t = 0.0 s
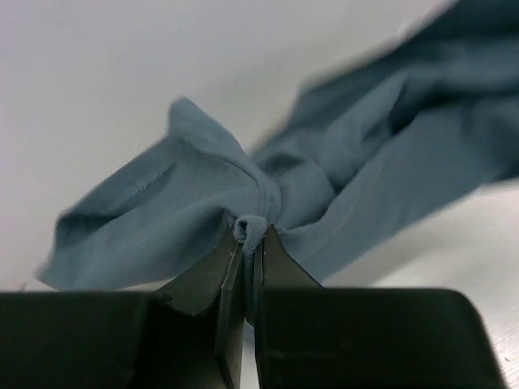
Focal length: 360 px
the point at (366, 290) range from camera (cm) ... 3.4
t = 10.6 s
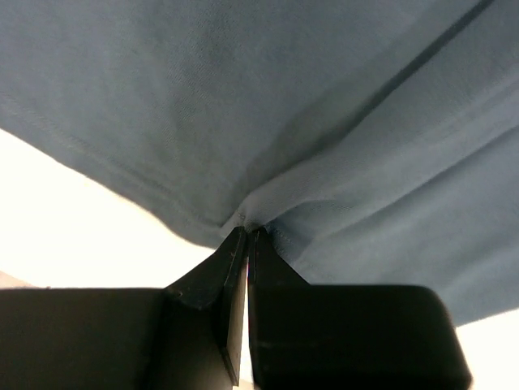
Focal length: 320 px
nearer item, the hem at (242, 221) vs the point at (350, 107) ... point at (350, 107)
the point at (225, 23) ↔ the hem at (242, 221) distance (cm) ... 8.2
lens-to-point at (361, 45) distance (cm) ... 9.5
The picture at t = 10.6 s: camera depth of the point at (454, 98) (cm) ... 9.5
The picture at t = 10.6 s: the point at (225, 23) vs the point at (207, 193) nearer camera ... point at (225, 23)
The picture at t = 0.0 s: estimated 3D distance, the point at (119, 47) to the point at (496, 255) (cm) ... 49.1
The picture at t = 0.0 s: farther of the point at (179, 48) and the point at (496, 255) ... point at (496, 255)
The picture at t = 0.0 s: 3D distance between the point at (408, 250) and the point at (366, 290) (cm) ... 49.7
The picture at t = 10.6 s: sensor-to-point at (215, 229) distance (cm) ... 16.6
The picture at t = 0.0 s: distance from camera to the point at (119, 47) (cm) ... 27.3
